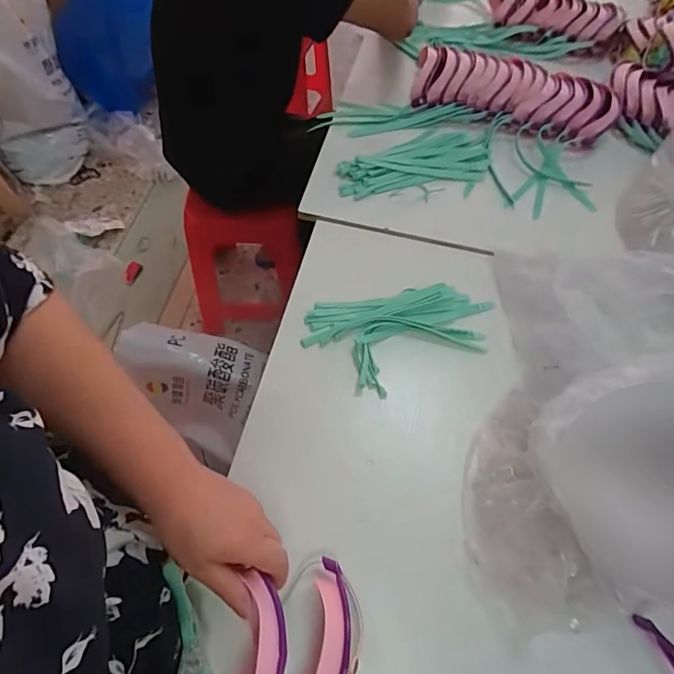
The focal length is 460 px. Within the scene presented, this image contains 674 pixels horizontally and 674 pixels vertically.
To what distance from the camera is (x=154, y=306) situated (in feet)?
5.079

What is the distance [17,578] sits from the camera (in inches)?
8.08

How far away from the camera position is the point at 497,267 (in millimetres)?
674

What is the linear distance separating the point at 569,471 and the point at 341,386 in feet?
0.876

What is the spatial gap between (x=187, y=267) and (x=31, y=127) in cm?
79.2

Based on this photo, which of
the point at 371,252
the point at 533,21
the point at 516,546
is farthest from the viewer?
the point at 533,21

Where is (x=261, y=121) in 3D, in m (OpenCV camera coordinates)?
(-0.180, -0.513, 1.089)

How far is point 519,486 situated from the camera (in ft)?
1.579

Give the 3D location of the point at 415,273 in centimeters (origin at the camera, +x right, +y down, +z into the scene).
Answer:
(11.3, -9.1, 65.9)

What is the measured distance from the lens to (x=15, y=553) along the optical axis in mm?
206

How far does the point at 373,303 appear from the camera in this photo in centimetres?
62.4

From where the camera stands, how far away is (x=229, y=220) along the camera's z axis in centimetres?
119.7

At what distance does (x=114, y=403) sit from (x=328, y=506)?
0.272 m

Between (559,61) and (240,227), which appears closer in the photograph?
(559,61)

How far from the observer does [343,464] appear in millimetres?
541

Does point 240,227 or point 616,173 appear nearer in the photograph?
point 616,173

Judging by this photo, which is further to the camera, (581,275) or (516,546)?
(581,275)

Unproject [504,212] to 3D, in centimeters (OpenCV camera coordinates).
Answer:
(26.8, -20.0, 73.4)

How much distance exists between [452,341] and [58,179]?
5.688ft

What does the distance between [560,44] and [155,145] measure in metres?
1.415

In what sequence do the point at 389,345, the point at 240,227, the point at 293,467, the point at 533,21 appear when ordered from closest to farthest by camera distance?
the point at 293,467 → the point at 389,345 → the point at 533,21 → the point at 240,227

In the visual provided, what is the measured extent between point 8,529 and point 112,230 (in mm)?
1604

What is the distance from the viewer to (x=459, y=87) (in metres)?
0.799
